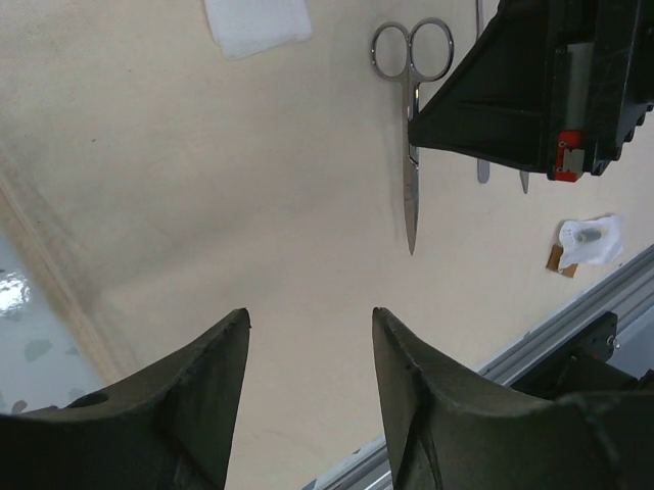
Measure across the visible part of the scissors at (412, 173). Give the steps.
Physical size ≈ 14.3 cm
Edge pixels: (412, 30), (412, 254)
Size in the image = 254 − 30 = 224 px
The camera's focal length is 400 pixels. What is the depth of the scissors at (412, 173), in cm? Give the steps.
Distance from the camera = focal length × physical size ÷ size in the image = 400 × 14.3 ÷ 224 = 25.5 cm
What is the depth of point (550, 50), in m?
0.14
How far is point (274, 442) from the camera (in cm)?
26.8
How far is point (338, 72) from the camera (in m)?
0.22
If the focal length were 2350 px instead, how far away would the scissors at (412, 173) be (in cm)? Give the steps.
Distance from the camera = focal length × physical size ÷ size in the image = 2350 × 14.3 ÷ 224 = 150.0 cm
